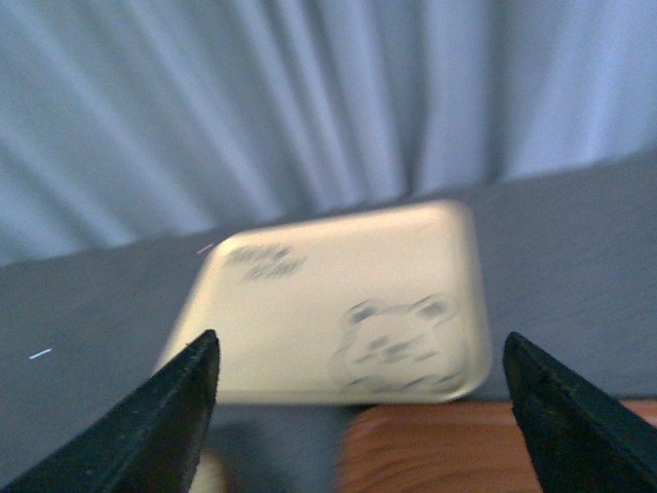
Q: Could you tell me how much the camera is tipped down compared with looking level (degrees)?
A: 40
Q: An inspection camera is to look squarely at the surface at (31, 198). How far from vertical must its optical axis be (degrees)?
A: 88
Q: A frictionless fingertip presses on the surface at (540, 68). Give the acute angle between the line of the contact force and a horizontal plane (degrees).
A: 3
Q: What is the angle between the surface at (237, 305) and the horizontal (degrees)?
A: 1
